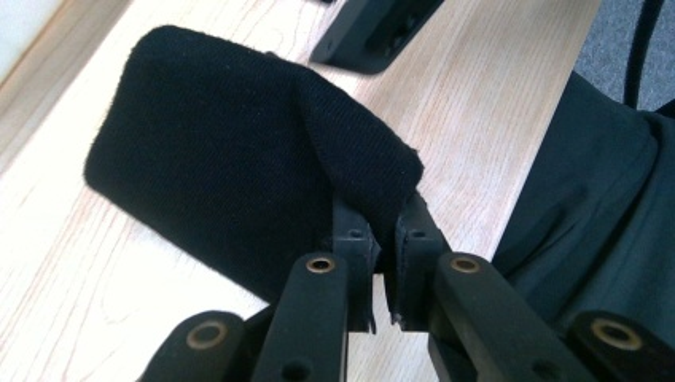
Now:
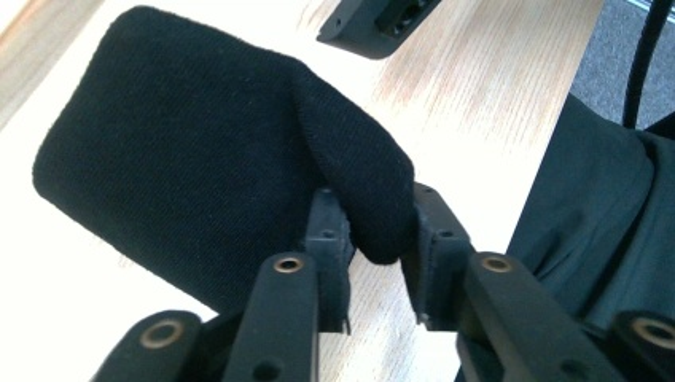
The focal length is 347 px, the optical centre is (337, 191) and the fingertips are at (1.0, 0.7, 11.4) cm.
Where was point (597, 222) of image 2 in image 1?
[601, 195]
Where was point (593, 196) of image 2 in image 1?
[597, 171]
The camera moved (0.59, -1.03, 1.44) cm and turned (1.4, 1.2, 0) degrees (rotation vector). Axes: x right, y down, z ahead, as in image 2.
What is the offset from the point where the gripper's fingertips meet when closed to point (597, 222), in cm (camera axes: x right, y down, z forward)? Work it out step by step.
In image 1: (601, 195)
Lens distortion: small
Corrected for the turn = (601, 195) rotated by (-1.4, -1.2, 0) degrees = (590, 203)
Disparity in y = 203 - 222 = -19 px
Pixels from centre = 203 - 191 = 12 px
Depth = (focal length · move down - pixels from centre · move ahead) / disparity = (347 · (-1.03) - 12 · 1.44) / (-19) = (-357.41 - 17.28) / (-19) = -374.69 / (-19) = 19.7 cm
Right of the camera = (x - centre x) · depth / focal length = (597 - 337) · 19.7 / 347 = 14.8 cm
Down from the camera = (y - centre y) · depth / focal length = (222 - 191) · 19.7 / 347 = 1.8 cm
From the fingertips = (right, down, depth) - fingertips = (14.8, 1.8, 19.7) - (1.0, 0.7, 11.4) = (13.8, 1.1, 8.3) cm
Between the fingers? no
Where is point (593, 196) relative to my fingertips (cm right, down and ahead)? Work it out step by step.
In image 1: (597, 171)
Lens distortion: small
Corrected for the turn = (597, 171) rotated by (-1.4, -1.2, 0) degrees = (586, 180)
Disparity in y = 180 - 196 = -16 px
Pixels from centre = 180 - 191 = -11 px
Depth = (focal length · move down - pixels from centre · move ahead) / disparity = (347 · (-1.03) - (-11) · 1.44) / (-16) = (-357.41 - (-15.84)) / (-16) = -341.57 / (-16) = 21.3 cm
Right of the camera ≈ 15.9 cm
Down from the camera ≈ 0.3 cm
From the fingertips = (right, down, depth) - fingertips = (15.9, 0.3, 21.3) - (1.0, 0.7, 11.4) = (14.9, -0.4, 9.9) cm
Between the fingers? no
